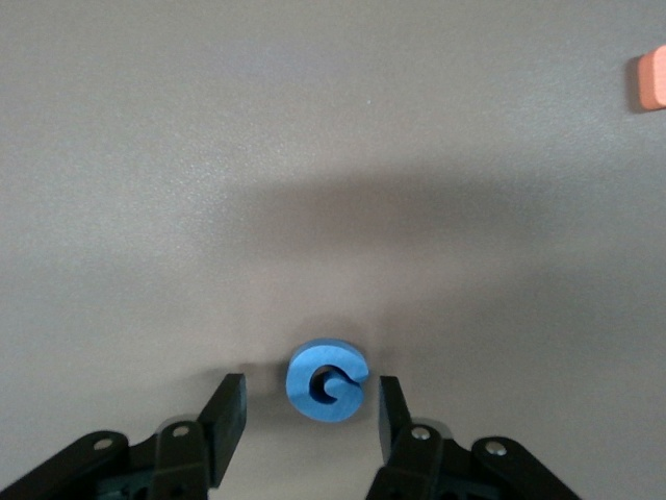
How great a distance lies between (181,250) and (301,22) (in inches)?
3.80

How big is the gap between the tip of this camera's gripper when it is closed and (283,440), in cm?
2.0

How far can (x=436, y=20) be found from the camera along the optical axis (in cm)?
14.6

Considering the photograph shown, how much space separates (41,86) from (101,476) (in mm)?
138

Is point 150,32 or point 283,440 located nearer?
point 150,32

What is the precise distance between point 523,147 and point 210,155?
11.9cm

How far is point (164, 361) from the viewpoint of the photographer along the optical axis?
164mm

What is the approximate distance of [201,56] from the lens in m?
0.148

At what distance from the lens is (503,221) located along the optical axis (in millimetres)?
156

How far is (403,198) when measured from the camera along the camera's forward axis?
0.155 meters

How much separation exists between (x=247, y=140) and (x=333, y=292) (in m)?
0.067

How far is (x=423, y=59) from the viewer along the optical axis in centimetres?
14.8

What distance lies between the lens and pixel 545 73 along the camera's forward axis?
0.149 m

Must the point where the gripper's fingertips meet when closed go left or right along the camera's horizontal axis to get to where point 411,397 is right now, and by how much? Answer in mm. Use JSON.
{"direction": "right", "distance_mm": 41}

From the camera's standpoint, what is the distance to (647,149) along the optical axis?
0.152m

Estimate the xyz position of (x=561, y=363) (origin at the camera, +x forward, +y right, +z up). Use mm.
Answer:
(164, 92, -44)

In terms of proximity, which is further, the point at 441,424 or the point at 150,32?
the point at 441,424

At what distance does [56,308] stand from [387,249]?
5.29 inches

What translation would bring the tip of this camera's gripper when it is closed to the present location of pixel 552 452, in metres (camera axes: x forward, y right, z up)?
(0.005, 0.102, -0.022)

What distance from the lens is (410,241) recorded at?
15.7 cm

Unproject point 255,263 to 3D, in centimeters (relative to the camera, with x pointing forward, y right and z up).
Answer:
(15.8, -3.2, -0.3)

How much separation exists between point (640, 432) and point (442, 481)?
12.0 centimetres

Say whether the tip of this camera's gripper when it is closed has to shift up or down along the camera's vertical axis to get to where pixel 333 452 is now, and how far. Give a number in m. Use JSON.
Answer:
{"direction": "down", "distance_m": 0.021}

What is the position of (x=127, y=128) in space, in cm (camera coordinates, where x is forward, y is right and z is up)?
(15.1, -7.9, 4.7)
